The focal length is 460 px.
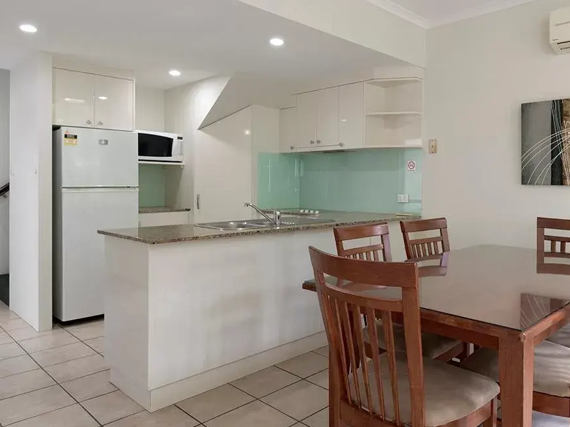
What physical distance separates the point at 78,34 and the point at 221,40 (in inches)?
36.9

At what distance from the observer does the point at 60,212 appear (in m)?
3.86

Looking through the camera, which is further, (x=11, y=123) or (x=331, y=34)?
(x=11, y=123)

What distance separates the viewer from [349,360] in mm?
1572

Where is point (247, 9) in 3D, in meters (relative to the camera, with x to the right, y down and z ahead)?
(-0.21, -1.17, 2.57)

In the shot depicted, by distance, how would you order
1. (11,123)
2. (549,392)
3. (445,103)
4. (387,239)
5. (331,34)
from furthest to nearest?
(11,123) > (445,103) > (331,34) > (387,239) > (549,392)

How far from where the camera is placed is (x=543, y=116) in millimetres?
2994

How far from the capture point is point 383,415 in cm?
145

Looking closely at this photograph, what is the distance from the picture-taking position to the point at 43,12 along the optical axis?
2.77 meters

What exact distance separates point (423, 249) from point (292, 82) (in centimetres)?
240

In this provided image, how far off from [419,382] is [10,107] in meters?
4.37

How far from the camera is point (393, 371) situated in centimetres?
137

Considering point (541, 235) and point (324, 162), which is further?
point (324, 162)

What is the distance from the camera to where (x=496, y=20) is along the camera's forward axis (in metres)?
3.23

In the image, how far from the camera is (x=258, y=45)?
10.8 ft

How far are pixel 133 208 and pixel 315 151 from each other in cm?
178

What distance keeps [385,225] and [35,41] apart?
2792mm

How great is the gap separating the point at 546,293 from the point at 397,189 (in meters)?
2.51

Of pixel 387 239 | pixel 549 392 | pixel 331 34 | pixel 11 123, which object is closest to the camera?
pixel 549 392

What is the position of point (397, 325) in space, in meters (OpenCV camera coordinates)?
(0.53, 0.52, 2.12)

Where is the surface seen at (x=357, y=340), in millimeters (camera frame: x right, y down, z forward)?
(237, 397, 1459)

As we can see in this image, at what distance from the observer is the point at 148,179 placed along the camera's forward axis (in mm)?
5318

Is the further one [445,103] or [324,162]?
[324,162]
